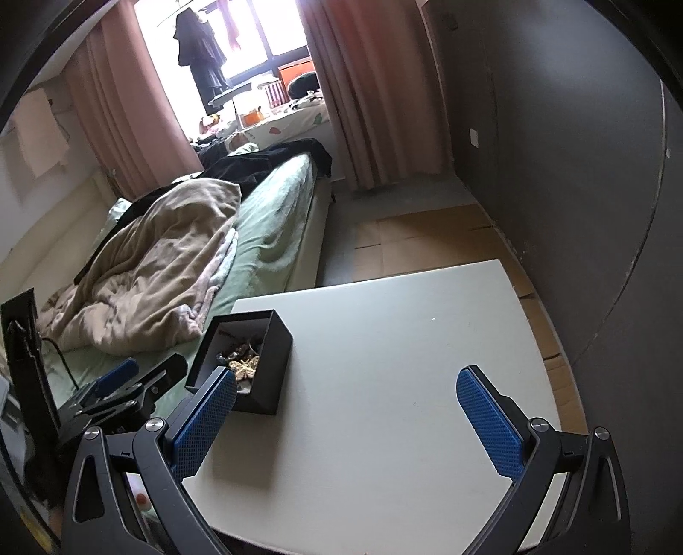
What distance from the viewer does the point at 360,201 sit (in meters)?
1.53

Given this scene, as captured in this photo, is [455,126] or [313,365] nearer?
[313,365]

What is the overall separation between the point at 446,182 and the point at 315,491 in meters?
1.65

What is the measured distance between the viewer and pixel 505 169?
2.613 feet

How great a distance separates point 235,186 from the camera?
72.2cm

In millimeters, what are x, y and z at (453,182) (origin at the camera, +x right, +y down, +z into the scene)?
(664, -680, 1415)

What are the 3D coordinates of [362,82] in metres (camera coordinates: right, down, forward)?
(0.094, -1.143, 1.085)

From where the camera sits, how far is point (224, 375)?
0.319 ft

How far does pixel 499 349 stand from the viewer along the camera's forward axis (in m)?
0.25

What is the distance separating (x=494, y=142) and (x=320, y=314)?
992 mm

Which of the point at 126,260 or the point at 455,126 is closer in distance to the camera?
the point at 126,260

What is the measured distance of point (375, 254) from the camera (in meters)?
1.15

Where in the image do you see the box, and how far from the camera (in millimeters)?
(273, 371), 287 millimeters

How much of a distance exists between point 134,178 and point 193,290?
1962 mm

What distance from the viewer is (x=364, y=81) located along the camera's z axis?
1.08 metres

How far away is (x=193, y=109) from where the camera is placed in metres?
1.66

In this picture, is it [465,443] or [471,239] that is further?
[471,239]

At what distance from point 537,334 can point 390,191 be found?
1.19 metres
